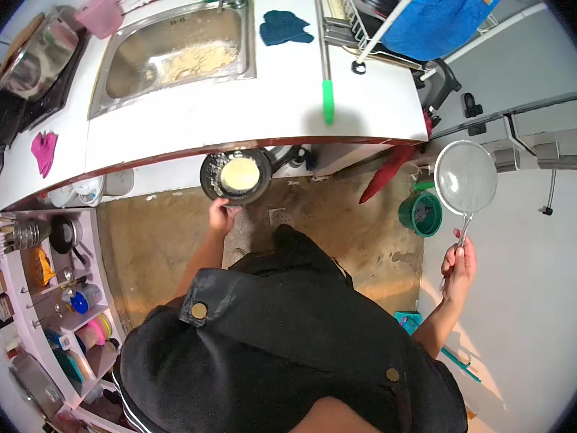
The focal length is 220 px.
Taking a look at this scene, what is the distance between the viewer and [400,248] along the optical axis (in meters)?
1.359

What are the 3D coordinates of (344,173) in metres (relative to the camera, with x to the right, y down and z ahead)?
(0.338, -0.259, 1.281)

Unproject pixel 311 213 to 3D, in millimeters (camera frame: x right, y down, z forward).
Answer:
(139, -16, 1343)

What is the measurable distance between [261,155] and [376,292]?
49.03 inches

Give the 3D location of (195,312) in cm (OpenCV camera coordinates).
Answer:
(-9.0, 9.3, 18.7)

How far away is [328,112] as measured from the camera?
0.411 metres

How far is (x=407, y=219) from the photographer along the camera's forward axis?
136.2 cm

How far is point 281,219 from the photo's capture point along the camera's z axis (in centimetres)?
126.6

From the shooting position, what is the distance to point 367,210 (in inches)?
53.62

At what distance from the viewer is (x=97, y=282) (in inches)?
41.76

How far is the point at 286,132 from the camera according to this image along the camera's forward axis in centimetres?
40.7

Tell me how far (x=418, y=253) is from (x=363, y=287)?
0.486m

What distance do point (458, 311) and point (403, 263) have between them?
119.9 cm

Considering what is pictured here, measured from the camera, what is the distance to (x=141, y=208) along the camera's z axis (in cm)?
117.4

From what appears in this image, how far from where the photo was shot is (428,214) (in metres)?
1.136

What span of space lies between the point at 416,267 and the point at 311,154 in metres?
1.075

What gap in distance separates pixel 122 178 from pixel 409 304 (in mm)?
2074

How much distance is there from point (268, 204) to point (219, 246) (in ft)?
2.548
